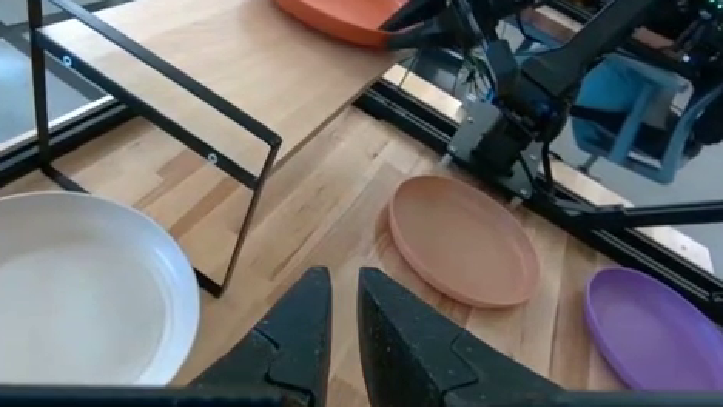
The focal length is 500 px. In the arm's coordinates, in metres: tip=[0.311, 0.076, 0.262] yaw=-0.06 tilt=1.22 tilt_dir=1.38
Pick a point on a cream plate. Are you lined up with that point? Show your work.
Cream plate: pixel (42, 292)
Going straight down, the gripper lands: below the image
Offset right in the image ≈ -0.129 m
Offset up in the image ≈ 0.167 m
Image right, in the arm's axes = (cos(yaw), sin(yaw)) = (cos(-0.06), sin(-0.06)) = (0.998, -0.060)
Image up, in the arm's axes = (-sin(yaw), cos(yaw)) = (0.060, 0.998)
Move = offset right * image right + offset up * image up = -0.129 * (0.998, -0.060) + 0.167 * (0.060, 0.998) = (-0.119, 0.174) m
Goal = tip + move = (0.311, 0.076) + (-0.119, 0.174) = (0.192, 0.250) m
Distance to move = sqrt((-0.119)^2 + 0.174^2) = 0.211 m
Lined up (within 0.02 m)? 0.211 >= 0.02, so no
